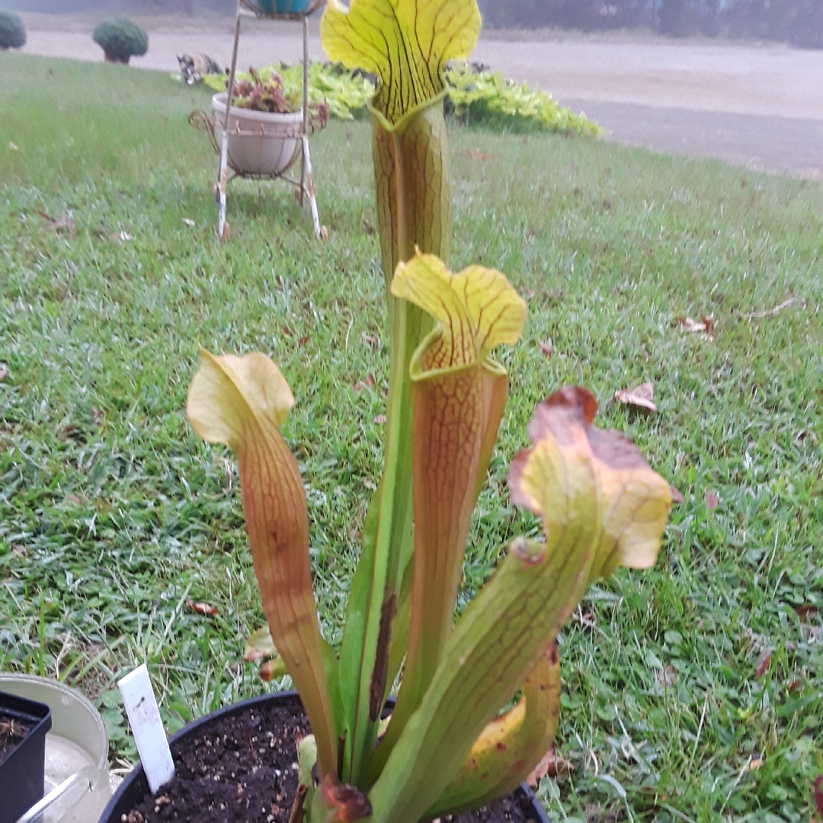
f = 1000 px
depth to the white plant label: 688 millimetres
extra camera distance the surface at x=697, y=653 compared to the pitcher plant leaf at x=269, y=517: 210 millimetres
farther one between the surface at x=610, y=640 and the surface at x=437, y=510: the surface at x=610, y=640
the surface at x=789, y=696 camera range: 825 millimetres
Distance (the white plant label at x=146, y=728, the pitcher plant leaf at x=269, y=517): 183 millimetres
